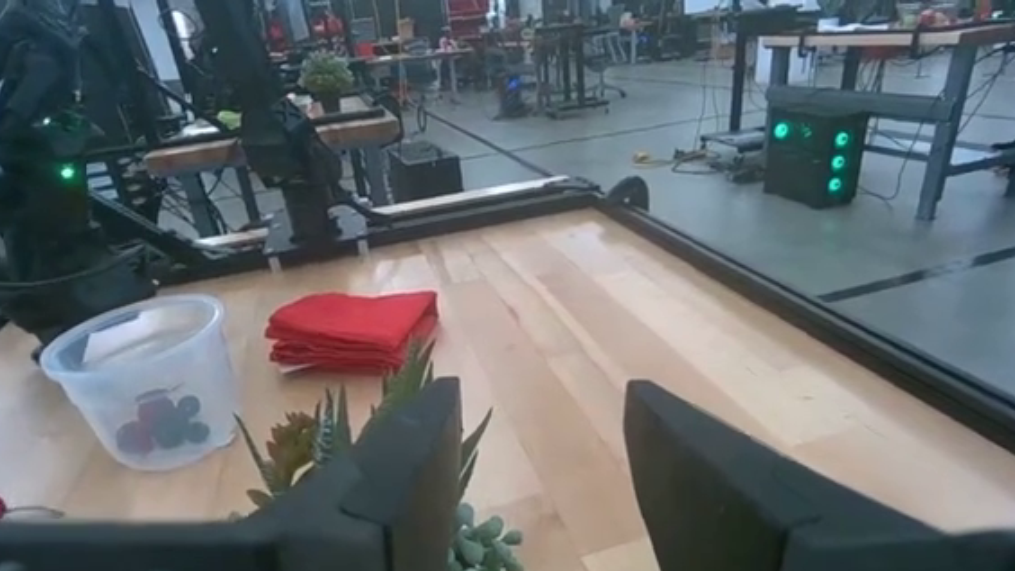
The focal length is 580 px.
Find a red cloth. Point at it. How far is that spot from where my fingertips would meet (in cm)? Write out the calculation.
Where the fingertips would meet: at (546, 421), depth ≈ 10.9 cm
Red cloth: at (337, 332), depth ≈ 47.4 cm
Ahead = object depth - fingertip depth = 47.4 - 10.9 = 36.5 cm
Right of the fingertips ≈ -13.5 cm
Down from the fingertips ≈ -1.0 cm
Straight-line distance = √(ahead² + right² + down²) = √(36.5² + (-13.5)² + (-1.0)²) = 38.9 cm
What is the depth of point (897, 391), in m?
0.388
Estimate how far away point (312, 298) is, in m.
0.534
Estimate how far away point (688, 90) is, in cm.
505.2
